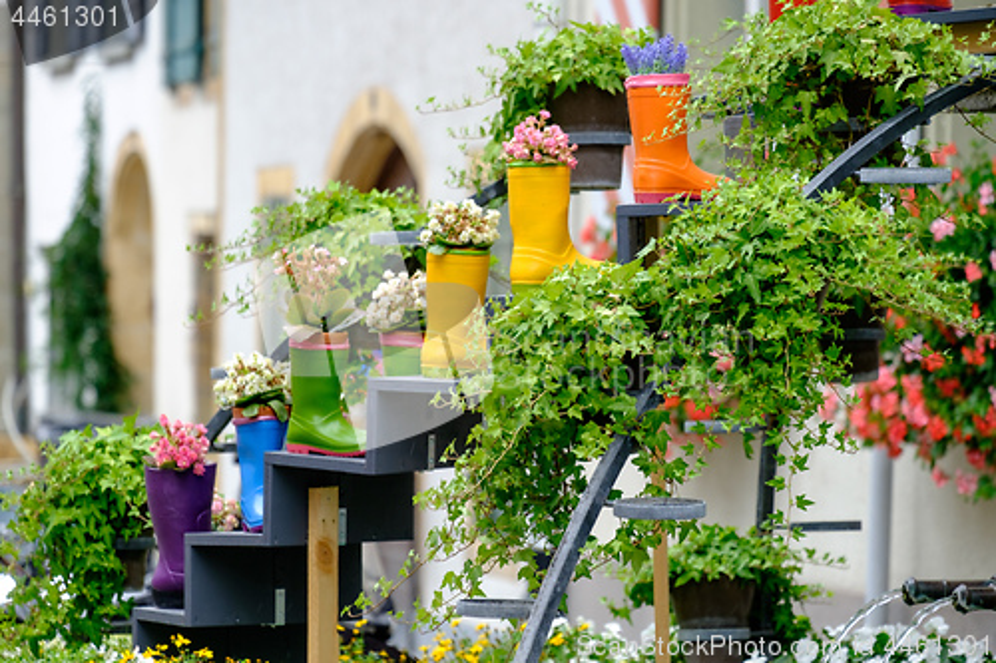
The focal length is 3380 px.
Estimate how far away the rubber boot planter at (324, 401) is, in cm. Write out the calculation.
Edge pixels: (321, 331), (321, 454)
True span ≈ 29.3 cm
Span in pixels = 454 - 331 = 123 px
Distance = focal length * true span / span in pixels = 3380 * 29.3 / 123 = 805.2 cm
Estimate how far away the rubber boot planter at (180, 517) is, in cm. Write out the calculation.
Edge pixels: (180, 470), (180, 608)
True span ≈ 36.1 cm
Span in pixels = 608 - 470 = 138 px
Distance = focal length * true span / span in pixels = 3380 * 36.1 / 138 = 884.2 cm
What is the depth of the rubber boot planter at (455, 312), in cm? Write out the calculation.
Edge pixels: (454, 248), (448, 376)
True span ≈ 29.0 cm
Span in pixels = sqrt((454 - 448)^2 + (376 - 248)^2) = 128 px
Distance = focal length * true span / span in pixels = 3380 * 29.0 / 128 = 765.8 cm
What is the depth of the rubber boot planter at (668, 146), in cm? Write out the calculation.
Edge pixels: (651, 73), (661, 202)
True span ≈ 29.7 cm
Span in pixels = sqrt((661 - 651)^2 + (202 - 73)^2) = 129 px
Distance = focal length * true span / span in pixels = 3380 * 29.7 / 129 = 778.2 cm
